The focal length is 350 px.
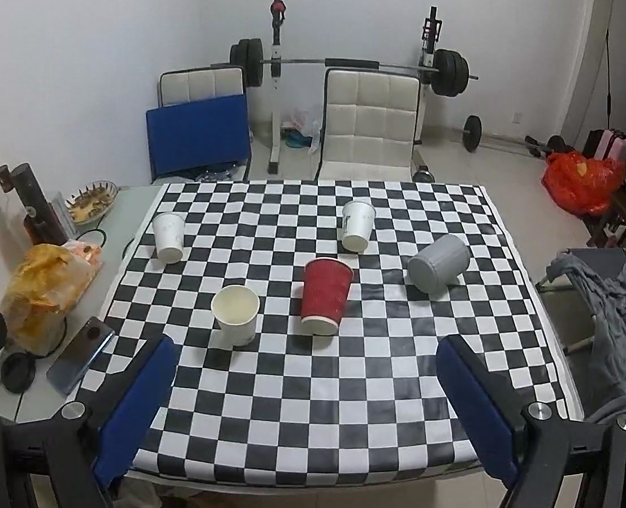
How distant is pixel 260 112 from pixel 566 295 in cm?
249.3

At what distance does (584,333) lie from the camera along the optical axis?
4.608 ft

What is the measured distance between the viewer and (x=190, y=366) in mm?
552

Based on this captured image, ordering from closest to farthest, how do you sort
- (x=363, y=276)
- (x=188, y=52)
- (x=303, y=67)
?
(x=363, y=276) → (x=188, y=52) → (x=303, y=67)

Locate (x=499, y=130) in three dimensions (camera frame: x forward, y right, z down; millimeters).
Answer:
(2693, 1696, -1096)

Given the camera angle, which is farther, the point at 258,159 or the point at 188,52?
the point at 258,159

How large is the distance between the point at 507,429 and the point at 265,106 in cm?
275.3

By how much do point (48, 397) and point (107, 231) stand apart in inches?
17.91

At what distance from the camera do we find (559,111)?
2488 mm

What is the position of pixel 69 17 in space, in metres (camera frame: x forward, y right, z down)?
(0.664, -0.726, -0.698)

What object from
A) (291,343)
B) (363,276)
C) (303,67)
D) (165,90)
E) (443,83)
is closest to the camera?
(291,343)

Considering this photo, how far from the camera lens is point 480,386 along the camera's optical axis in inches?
3.51

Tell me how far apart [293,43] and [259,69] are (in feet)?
1.366

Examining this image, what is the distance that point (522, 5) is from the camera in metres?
1.833

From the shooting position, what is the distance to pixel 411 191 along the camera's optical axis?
0.909 metres

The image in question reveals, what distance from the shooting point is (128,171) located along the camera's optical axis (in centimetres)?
123.0

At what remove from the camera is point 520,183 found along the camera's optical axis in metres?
2.331

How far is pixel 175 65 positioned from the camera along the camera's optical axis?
62.31 inches

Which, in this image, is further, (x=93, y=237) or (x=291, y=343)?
(x=93, y=237)

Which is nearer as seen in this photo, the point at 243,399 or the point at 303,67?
the point at 243,399

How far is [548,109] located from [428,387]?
3190 millimetres

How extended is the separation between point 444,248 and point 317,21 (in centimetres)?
213.4

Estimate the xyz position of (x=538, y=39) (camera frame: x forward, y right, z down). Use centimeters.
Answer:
(202.3, 188.1, -174.6)
